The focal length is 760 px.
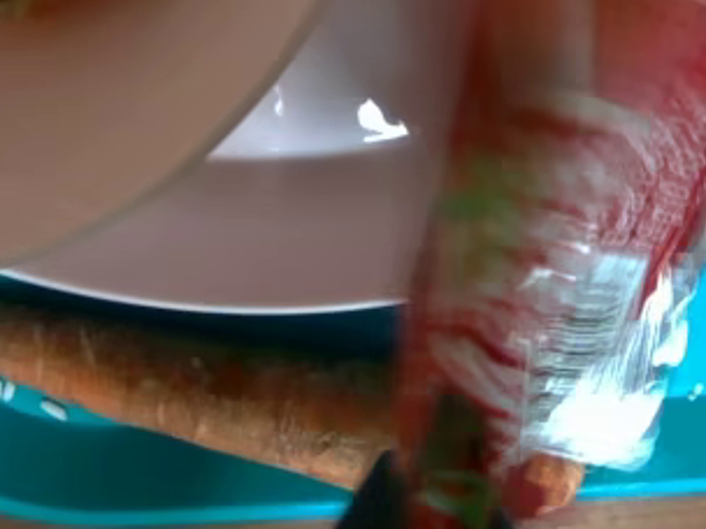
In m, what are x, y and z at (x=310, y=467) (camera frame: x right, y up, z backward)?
(-0.007, -0.037, -0.143)

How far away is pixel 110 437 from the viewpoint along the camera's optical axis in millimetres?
173

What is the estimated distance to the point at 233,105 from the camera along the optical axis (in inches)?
2.42

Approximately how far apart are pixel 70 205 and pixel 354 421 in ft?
0.26

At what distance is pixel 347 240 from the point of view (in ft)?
0.39

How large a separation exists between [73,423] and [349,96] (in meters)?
0.10

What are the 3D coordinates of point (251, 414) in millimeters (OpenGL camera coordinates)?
(-18, -27, -140)

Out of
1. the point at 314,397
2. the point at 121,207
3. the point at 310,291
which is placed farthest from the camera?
the point at 314,397

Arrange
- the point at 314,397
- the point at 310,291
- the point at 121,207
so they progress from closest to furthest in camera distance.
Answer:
the point at 121,207, the point at 310,291, the point at 314,397

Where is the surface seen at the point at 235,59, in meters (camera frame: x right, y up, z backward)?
(-0.010, 0.017, -0.063)

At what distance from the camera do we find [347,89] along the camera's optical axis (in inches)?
4.45

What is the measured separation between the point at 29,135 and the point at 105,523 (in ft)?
0.39

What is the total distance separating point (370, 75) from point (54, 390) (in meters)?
0.08

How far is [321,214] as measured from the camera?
0.12 m

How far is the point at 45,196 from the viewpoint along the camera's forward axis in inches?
2.91

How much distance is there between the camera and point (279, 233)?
0.396 feet

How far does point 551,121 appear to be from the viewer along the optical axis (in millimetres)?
84

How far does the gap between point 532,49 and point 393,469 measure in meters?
0.05

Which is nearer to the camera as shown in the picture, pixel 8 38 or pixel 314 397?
pixel 8 38

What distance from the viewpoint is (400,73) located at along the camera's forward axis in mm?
110

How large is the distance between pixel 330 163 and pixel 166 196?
2.6cm

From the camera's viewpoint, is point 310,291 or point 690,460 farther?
point 690,460
